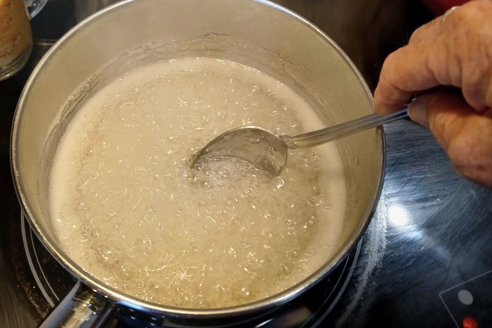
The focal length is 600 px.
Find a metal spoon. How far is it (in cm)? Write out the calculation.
Pixel: (278, 145)
Endpoints: (194, 158), (406, 116)
Span in pixels = sqrt((406 - 194)**2 + (158 - 116)**2) = 216 px
True span ~ 13.2 cm
Depth = focal length * true span / span in pixels = 600 * 13.2 / 216 = 36.7 cm
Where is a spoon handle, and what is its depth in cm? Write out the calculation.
Pixel: (343, 129)
Endpoints: (288, 145), (406, 112)
Span in pixels = sqrt((406 - 288)**2 + (145 - 112)**2) = 123 px
True span ~ 6.6 cm
Depth = focal length * true span / span in pixels = 600 * 6.6 / 123 = 32.2 cm
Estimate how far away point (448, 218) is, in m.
0.35
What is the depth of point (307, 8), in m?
0.43
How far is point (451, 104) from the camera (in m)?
0.25
